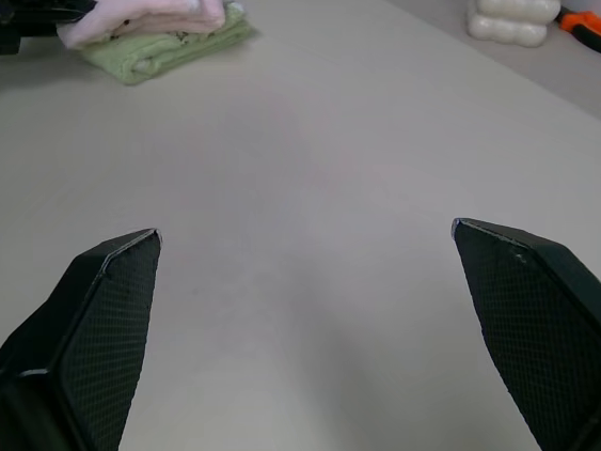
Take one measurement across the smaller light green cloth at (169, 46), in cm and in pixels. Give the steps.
True span ≈ 15.9 cm
Opposite edges: (101, 68), (247, 23)
Apparent span = √((247 - 101)² + (68 - 23)²) = 153 px
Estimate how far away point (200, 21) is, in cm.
41.2
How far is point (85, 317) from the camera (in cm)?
6.3
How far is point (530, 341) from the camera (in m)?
0.072
